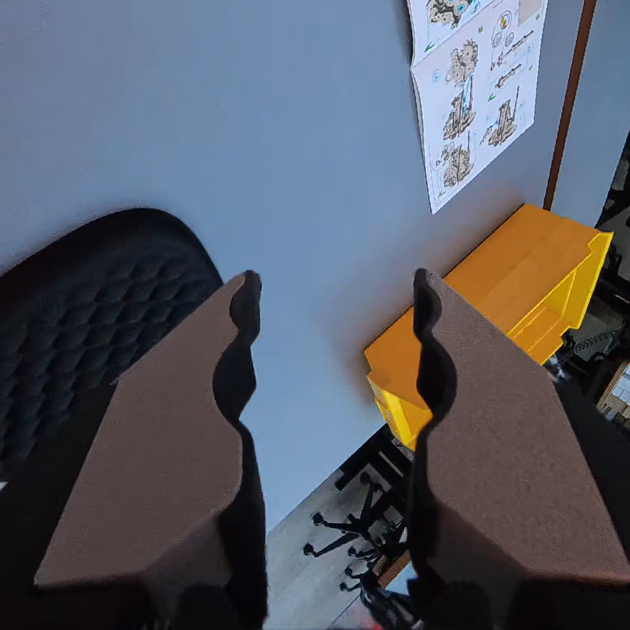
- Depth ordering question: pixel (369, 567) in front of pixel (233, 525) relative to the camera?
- No
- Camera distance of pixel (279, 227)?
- 35.4 cm
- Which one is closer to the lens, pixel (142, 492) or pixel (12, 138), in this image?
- Pixel (142, 492)
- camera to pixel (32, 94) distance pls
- 21.8 cm
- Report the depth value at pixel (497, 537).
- 6.5 cm
